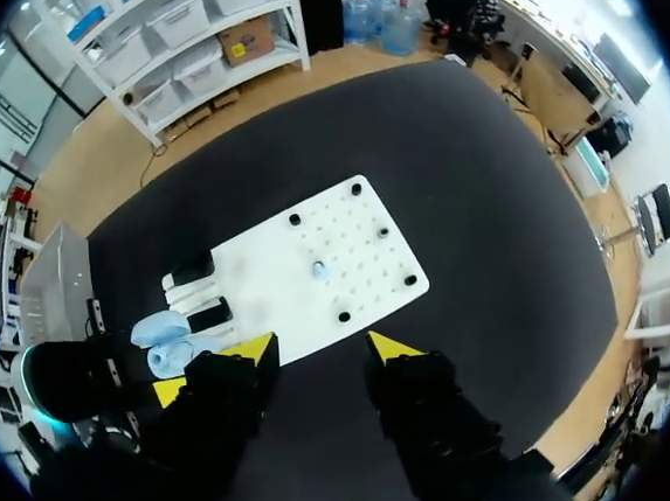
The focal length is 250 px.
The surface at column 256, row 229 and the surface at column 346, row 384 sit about 20.5 cm from each other.
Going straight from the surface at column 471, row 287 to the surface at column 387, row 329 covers 11.3 cm.
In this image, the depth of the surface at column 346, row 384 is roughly 24.1 cm.
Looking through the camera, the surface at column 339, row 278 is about 26.4 cm away.
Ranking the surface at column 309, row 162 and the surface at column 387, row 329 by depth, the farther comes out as the surface at column 309, row 162.
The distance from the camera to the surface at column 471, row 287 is 26.0 cm.
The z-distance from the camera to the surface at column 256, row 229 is 28.2 cm.
